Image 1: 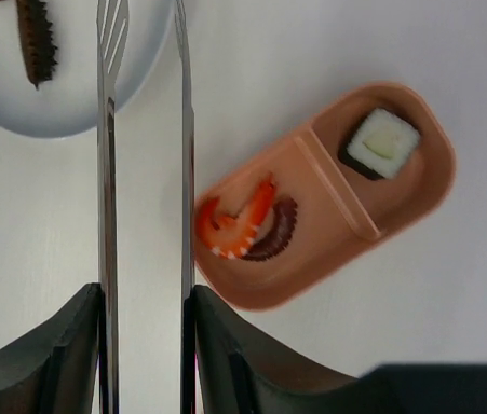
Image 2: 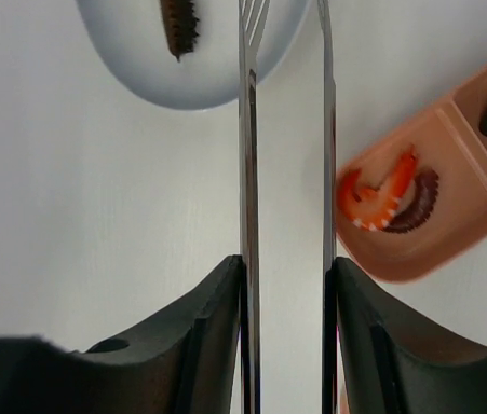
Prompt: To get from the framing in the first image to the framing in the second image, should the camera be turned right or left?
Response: left

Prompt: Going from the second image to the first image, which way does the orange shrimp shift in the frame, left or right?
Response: left

